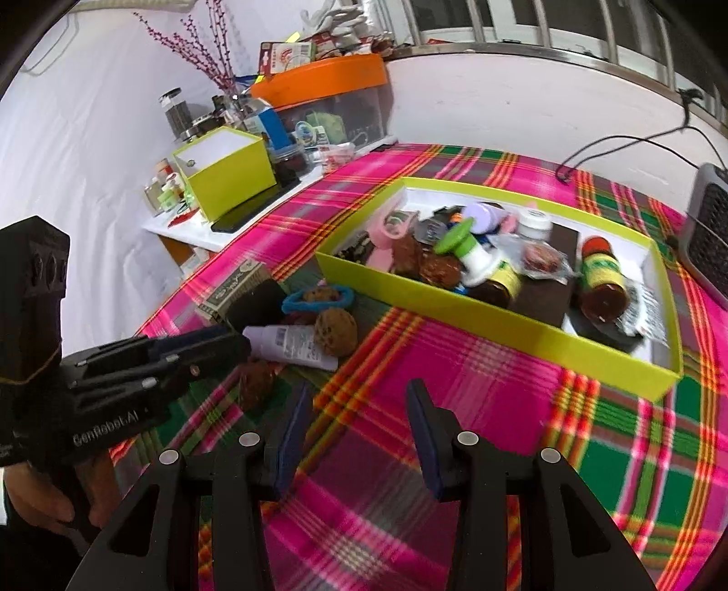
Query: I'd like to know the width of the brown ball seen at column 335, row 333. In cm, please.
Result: 2.7 centimetres.
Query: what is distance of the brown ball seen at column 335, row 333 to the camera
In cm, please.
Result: 17.0 centimetres.
